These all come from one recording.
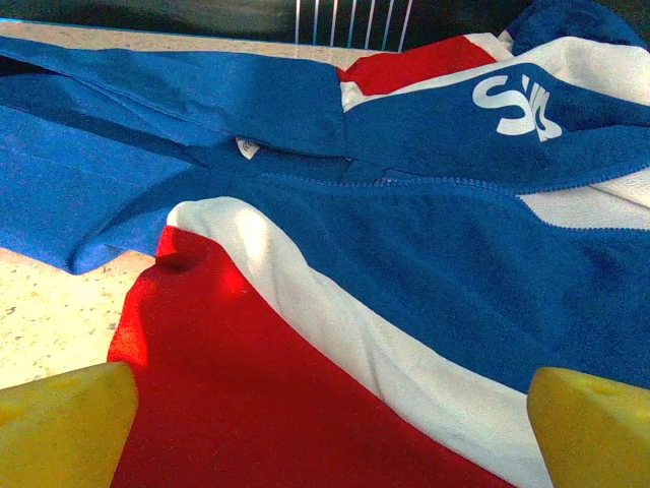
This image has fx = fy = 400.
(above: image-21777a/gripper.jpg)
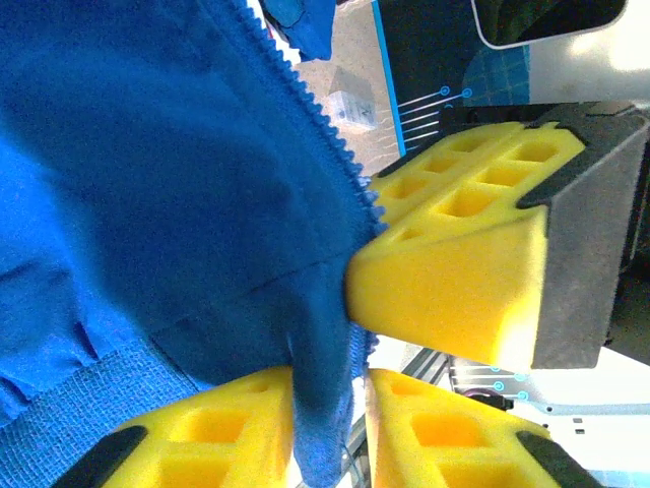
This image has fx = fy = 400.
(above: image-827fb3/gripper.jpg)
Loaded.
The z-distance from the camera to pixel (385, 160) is 0.665 metres.
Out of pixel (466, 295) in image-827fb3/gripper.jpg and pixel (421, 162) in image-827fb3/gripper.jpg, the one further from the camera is pixel (421, 162) in image-827fb3/gripper.jpg.
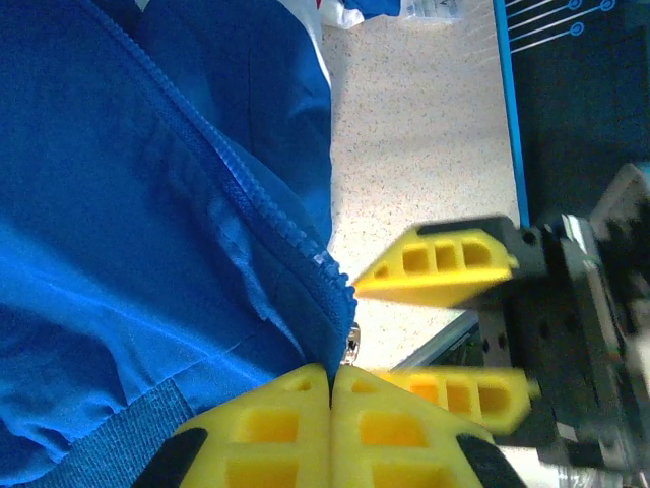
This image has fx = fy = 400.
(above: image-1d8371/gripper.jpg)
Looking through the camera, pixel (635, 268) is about 0.122 metres away.
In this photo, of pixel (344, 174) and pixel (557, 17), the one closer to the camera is pixel (344, 174).
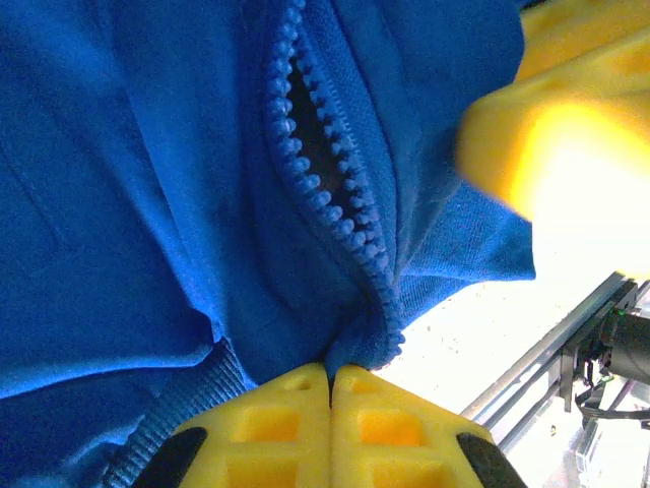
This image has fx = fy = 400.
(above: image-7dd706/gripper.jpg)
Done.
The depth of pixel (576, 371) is 0.354 metres.
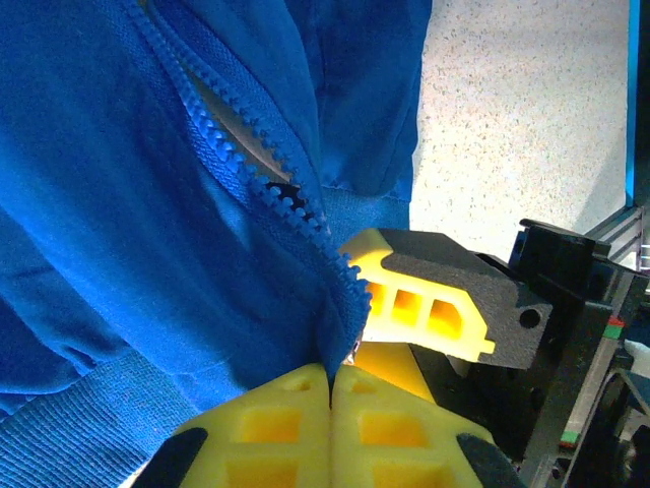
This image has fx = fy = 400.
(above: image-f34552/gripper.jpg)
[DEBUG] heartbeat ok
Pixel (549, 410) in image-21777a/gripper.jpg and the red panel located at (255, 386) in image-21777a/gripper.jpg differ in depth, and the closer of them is pixel (549, 410) in image-21777a/gripper.jpg.
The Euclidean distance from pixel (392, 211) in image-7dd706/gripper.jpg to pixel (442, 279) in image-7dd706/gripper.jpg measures 0.083 metres.
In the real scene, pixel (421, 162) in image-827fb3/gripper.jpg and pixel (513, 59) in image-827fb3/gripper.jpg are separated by 0.738 metres, point to point.
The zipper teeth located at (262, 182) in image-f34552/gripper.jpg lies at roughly 0.083 metres from the camera.
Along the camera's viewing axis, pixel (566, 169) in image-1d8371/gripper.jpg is 0.640 metres out.
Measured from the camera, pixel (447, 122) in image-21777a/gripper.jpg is 0.246 metres away.
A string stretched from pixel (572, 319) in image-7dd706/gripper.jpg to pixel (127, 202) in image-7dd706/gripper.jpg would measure 0.377 metres.
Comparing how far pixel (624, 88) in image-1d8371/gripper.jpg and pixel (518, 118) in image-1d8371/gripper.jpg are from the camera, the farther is pixel (518, 118) in image-1d8371/gripper.jpg.
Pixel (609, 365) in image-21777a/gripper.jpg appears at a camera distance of 0.172 metres.
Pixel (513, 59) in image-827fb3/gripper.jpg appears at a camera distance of 0.701 metres.
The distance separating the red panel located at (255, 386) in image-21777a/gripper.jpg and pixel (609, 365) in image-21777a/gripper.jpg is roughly 0.153 metres.
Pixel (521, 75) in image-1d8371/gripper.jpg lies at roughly 0.653 metres from the camera.
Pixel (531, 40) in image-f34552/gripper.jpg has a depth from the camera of 0.355 metres.
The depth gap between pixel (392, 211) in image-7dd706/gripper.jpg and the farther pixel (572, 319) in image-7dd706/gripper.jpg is 0.239 metres.
